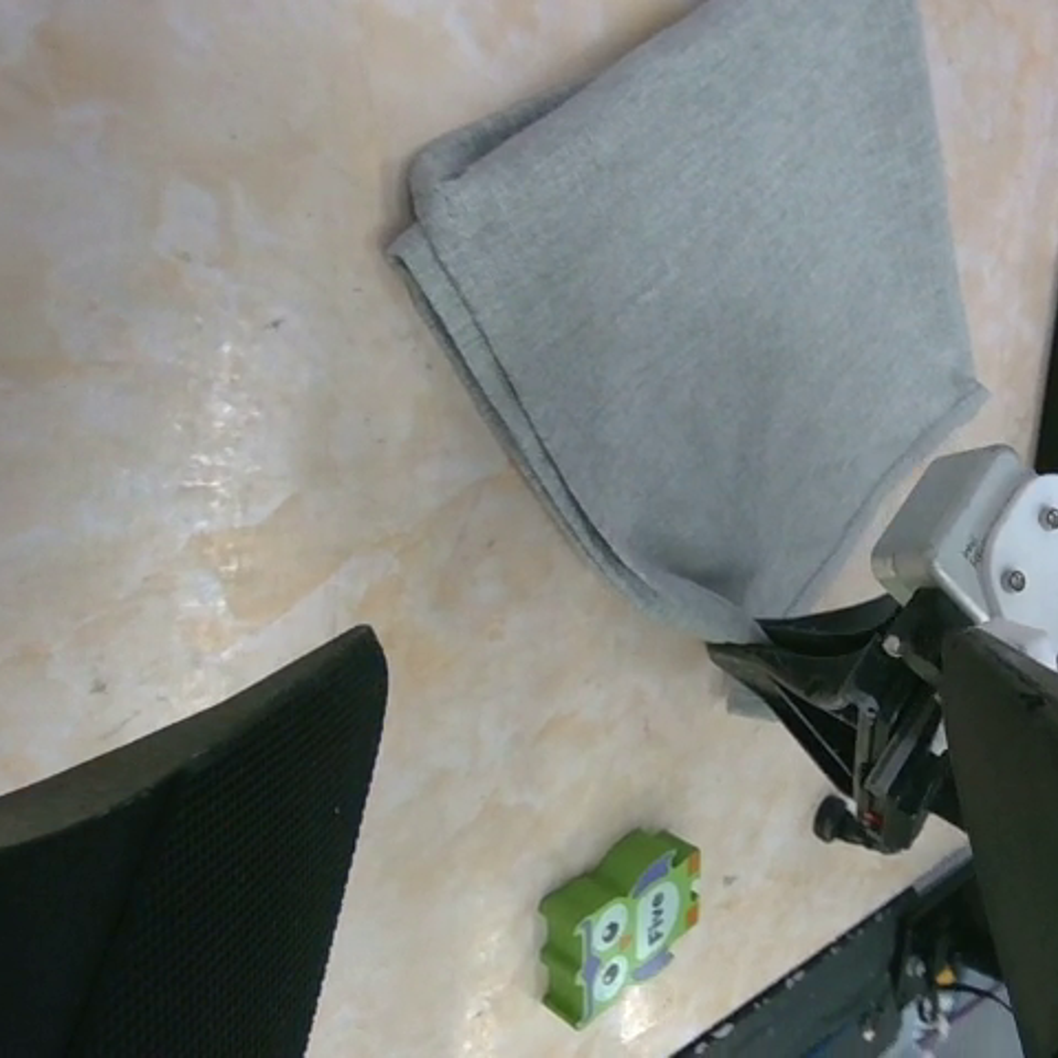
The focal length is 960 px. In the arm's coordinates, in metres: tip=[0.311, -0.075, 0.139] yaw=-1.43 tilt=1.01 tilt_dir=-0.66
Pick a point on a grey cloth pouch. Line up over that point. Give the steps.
Grey cloth pouch: at (671, 252)
Where the gripper would land: (268, 527)
Gap right in the image ≈ 0.144 m
Gap up in the image ≈ 0.068 m
Image right, in the arm's axes = (cos(yaw), sin(yaw)) = (cos(-1.43), sin(-1.43)) = (0.140, -0.990)
Image up, in the arm's axes = (-sin(yaw), cos(yaw)) = (0.990, 0.140)
Move = gap right · image right + gap up · image up = 0.144 · (0.140, -0.990) + 0.068 · (0.990, 0.140) = (0.087, -0.133) m
Goal = tip + move = (0.311, -0.075) + (0.087, -0.133) = (0.398, -0.208) m
Length of the move = √(0.087² + (-0.133)²) = 0.159 m
Lined up to begin with (within 0.02 m)? 0.159 ≥ 0.02, so no
